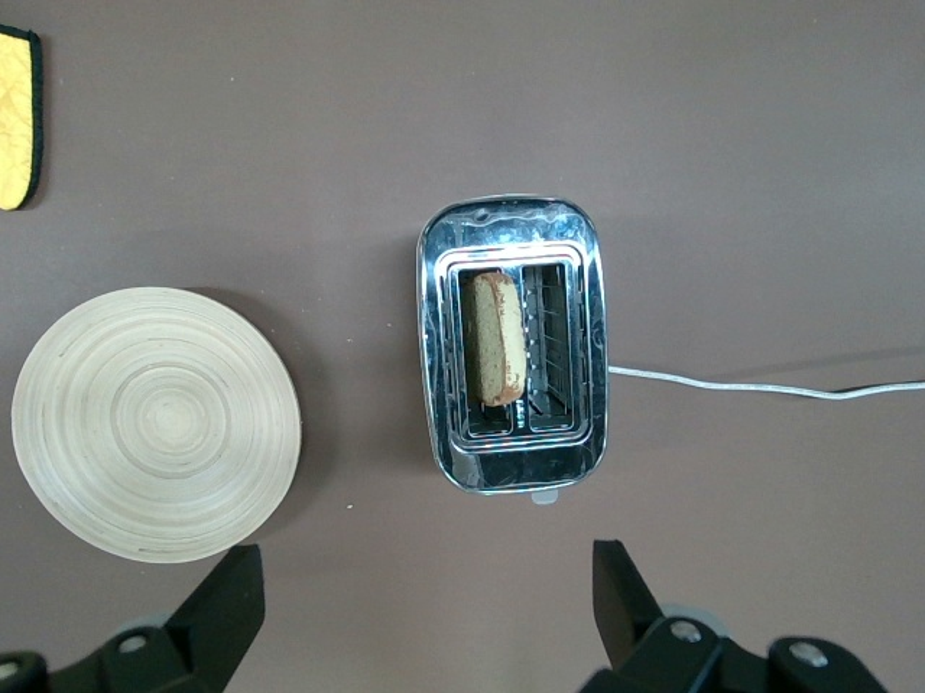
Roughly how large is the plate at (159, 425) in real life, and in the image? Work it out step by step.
Real size ≈ 30.2 cm
Edge pixels: (56, 323), (259, 526)
Apparent size = sqrt((259 - 56)^2 + (526 - 323)^2) = 287 px
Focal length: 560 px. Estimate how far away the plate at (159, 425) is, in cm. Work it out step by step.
Distance from the camera = focal length * real size / apparent size = 560 * 30.2 / 287 = 58.9 cm
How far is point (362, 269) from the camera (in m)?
0.625
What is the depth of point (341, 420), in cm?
64.3
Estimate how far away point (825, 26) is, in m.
0.620
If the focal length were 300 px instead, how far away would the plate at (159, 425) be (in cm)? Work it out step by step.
Distance from the camera = focal length * real size / apparent size = 300 * 30.2 / 287 = 31.6 cm
